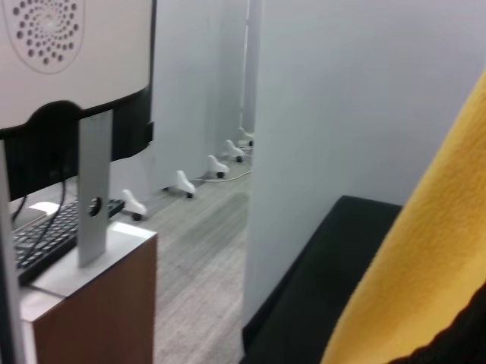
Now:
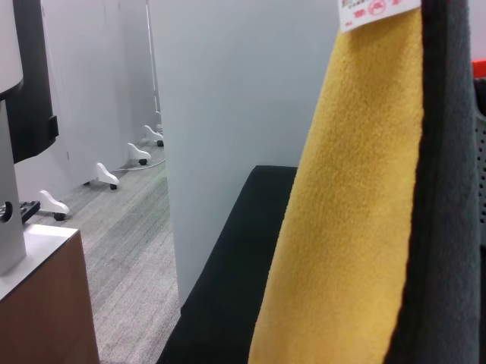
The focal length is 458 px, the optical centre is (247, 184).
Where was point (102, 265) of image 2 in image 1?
[169, 270]
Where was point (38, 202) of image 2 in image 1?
[123, 201]
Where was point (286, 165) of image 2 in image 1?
[377, 200]
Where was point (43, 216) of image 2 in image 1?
[122, 214]
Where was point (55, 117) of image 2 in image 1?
[152, 123]
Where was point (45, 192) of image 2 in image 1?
[128, 191]
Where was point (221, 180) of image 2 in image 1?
[303, 206]
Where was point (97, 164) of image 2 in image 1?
[178, 171]
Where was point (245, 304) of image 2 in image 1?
[322, 343]
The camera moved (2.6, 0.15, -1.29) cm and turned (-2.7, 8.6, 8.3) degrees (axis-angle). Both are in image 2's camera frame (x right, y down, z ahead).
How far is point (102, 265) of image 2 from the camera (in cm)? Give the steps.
Same point in image 1: (169, 270)
Lens distortion: small
Without the rotation = (169, 270) rotated by (2.7, -8.6, -8.3) degrees = (109, 266)
Parallax in x = 109 - 102 = 7 px, too small to triangulate
Estimated depth: about 177.4 cm
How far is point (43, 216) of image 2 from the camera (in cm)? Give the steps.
Same point in image 1: (122, 214)
Lens distortion: small
Without the rotation = (122, 214) rotated by (2.7, -8.6, -8.3) degrees = (50, 217)
Parallax in x = 50 - 43 = 7 px, too small to triangulate
Estimated depth: about 206.7 cm
